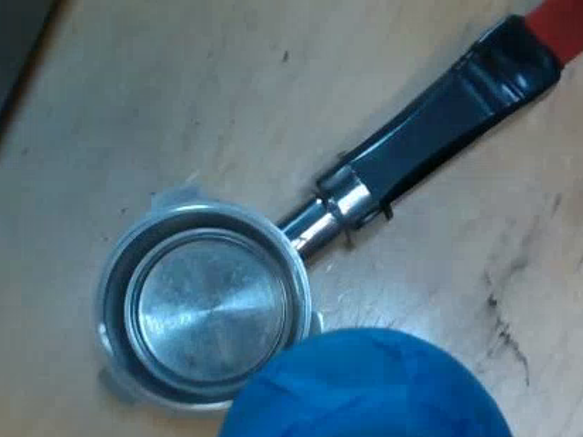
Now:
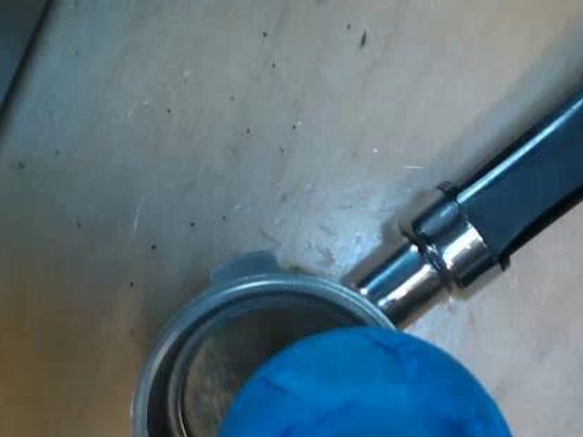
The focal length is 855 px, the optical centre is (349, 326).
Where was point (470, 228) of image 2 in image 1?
[359, 184]
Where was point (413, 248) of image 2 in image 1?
[318, 201]
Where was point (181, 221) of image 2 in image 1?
[145, 190]
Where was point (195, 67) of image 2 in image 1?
[157, 77]
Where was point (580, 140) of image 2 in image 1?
[440, 117]
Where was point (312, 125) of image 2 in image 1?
[245, 118]
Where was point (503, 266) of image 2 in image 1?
[387, 215]
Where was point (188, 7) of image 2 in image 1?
[152, 35]
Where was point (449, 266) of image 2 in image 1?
[344, 213]
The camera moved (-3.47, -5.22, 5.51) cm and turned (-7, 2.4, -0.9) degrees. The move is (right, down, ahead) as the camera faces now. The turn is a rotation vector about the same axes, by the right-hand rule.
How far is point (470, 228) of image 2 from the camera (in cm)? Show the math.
Same point in image 1: (359, 184)
Lens distortion: small
With the camera's turn undone = (359, 184) rotated by (7, -2.4, 0.9) degrees = (326, 74)
Shift in y = 74 - 228 = -154 px
Pixels from centre = 74 - 326 = -252 px
Depth = (focal length * move down - pixels from centre * move ahead) / shift = (855 * (-5.22) - (-252) * 5.51) / (-154) = (-4463.1 - (-1388.52)) / (-154) = -3074.58 / (-154) = 20.0 cm
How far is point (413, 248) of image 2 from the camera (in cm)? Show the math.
Same point in image 1: (318, 201)
Lens distortion: small
With the camera's turn undone = (318, 201) rotated by (7, -2.4, 0.9) degrees = (284, 91)
Shift in y = 91 - 248 = -157 px
Pixels from centre = 91 - 326 = -235 px
Depth = (focal length * move down - pixels from centre * move ahead) / shift = (855 * (-5.22) - (-235) * 5.51) / (-157) = (-4463.1 - (-1294.85)) / (-157) = -3168.25 / (-157) = 20.2 cm
